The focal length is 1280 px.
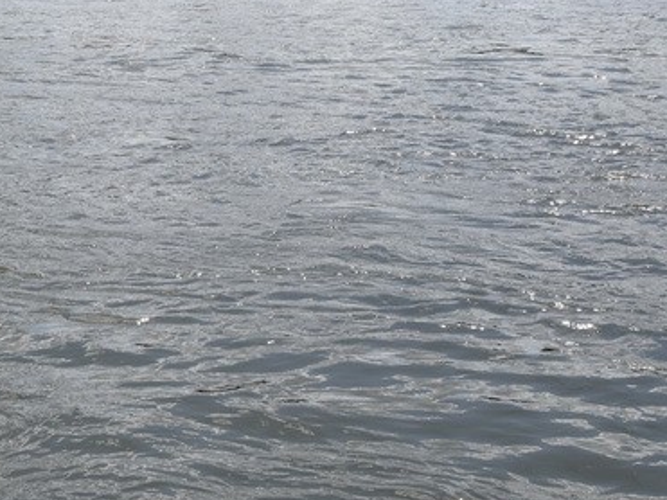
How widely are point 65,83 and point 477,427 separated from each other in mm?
26475

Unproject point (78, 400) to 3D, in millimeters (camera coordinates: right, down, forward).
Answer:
(-2228, 1303, 11152)

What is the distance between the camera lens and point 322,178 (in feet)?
70.4

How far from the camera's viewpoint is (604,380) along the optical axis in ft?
39.3

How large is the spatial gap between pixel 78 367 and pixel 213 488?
294 centimetres

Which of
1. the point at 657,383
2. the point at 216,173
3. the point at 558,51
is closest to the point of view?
the point at 657,383

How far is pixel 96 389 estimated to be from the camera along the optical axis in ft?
37.5

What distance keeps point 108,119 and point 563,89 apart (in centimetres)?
1248

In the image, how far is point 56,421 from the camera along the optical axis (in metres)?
10.6

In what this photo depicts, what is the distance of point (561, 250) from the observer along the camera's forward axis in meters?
16.6

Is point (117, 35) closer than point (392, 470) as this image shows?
No

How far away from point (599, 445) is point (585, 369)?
1819 mm

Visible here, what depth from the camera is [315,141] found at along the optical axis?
82.9 ft

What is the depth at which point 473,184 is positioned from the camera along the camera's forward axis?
831 inches

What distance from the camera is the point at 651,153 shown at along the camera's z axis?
78.6 ft

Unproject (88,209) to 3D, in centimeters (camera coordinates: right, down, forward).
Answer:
(-364, -60, 1887)

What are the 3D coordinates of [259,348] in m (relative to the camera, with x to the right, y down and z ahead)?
(-0.73, 0.96, 12.66)

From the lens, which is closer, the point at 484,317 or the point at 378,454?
the point at 378,454

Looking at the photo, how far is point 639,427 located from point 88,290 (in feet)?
21.4

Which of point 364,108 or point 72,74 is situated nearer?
point 364,108

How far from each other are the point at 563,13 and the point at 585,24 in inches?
281

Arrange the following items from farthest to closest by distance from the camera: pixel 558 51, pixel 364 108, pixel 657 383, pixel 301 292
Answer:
pixel 558 51
pixel 364 108
pixel 301 292
pixel 657 383

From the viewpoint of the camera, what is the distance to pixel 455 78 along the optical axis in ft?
121
